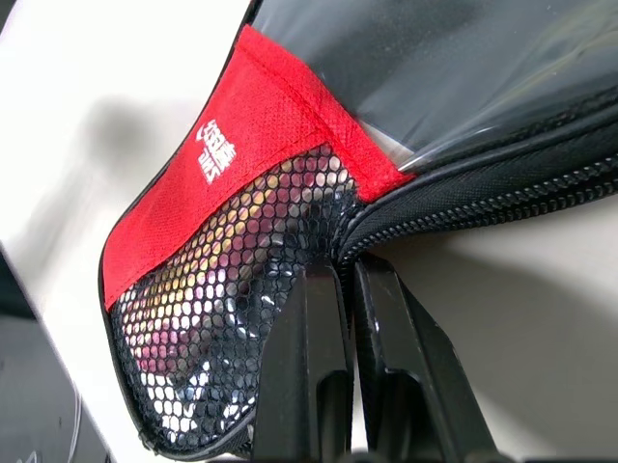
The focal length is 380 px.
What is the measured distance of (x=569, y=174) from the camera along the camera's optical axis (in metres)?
0.07

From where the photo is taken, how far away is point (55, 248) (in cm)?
27.1

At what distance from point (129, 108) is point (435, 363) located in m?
0.27

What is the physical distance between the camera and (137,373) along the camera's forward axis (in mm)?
131

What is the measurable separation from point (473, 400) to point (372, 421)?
18mm

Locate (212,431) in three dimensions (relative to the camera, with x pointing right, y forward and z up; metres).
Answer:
(-0.026, 0.106, -0.057)

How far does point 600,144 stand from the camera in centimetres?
6.2

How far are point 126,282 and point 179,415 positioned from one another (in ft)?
0.19

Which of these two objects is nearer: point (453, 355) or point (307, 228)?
point (453, 355)

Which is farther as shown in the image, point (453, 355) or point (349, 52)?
point (349, 52)

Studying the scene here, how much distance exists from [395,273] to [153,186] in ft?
0.39

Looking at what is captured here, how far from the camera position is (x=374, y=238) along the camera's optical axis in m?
0.08

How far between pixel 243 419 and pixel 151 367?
4.4cm

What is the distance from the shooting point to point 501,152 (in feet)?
0.23

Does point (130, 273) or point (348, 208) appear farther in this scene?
point (130, 273)

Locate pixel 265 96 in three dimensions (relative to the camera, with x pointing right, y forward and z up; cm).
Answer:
(-1.2, 11.7, 4.2)

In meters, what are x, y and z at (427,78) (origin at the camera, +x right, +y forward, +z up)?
(0.032, 0.098, 0.040)

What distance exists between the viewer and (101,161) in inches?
10.65

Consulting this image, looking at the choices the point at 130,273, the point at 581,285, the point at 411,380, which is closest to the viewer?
the point at 411,380

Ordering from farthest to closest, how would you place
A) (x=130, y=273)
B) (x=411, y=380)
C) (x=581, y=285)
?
(x=130, y=273), (x=581, y=285), (x=411, y=380)

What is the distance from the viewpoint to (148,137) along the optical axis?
0.792 ft

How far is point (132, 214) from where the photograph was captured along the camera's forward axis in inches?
6.29

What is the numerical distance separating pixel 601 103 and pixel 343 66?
0.07 meters
